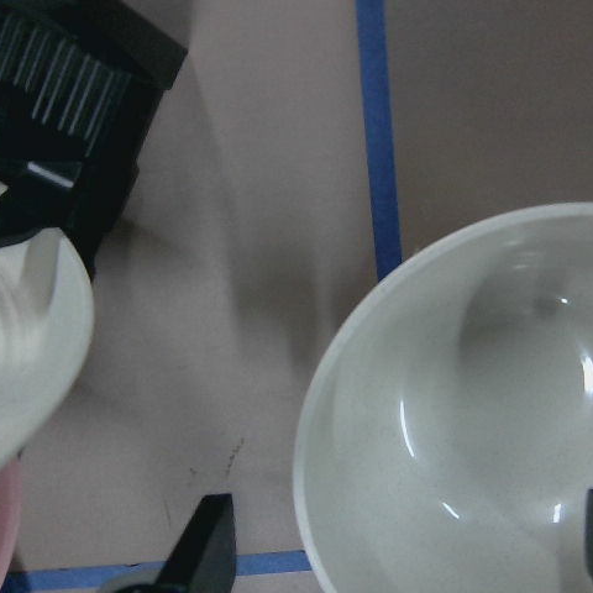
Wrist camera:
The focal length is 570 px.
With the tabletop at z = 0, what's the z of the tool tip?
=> 6.9cm
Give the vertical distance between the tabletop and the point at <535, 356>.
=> 0.0cm
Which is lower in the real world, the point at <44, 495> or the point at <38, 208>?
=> The point at <44, 495>
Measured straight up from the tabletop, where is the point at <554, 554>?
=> 2.4cm
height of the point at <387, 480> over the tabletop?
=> 1.9cm
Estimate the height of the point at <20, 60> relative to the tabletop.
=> 1.6cm
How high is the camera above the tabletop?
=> 21.4cm
